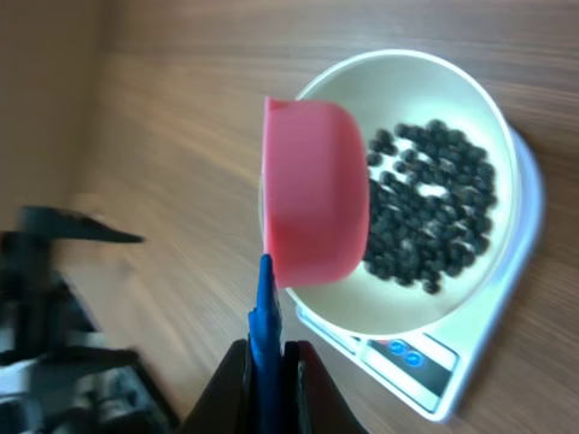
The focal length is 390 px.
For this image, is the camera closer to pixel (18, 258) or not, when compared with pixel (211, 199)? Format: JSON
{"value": true}
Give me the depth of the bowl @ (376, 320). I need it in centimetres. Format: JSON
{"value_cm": 24.4}
